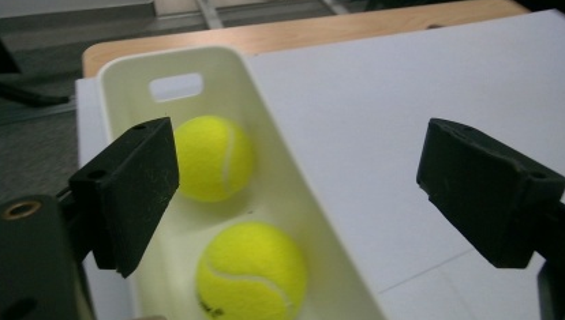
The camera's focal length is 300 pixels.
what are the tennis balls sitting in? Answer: the tennis balls are in a pale, cream-coloured plastic bin.
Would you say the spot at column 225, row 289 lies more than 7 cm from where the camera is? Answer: yep
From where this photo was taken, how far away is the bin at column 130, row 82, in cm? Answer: 21.5 cm
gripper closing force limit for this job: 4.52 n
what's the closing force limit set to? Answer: 4.52 n
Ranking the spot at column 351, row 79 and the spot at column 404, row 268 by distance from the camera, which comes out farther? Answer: the spot at column 351, row 79
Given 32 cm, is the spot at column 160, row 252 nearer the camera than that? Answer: yep
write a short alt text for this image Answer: a robot gripper's view of two tennis balls in a pale plastic bin.
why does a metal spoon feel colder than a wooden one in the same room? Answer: metal conducts heat away from your hand faster than wood does.
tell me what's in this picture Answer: two yellow tennis balls lie in a pale plastic bin on a white-covered surface, with black gripper fingers on either side.
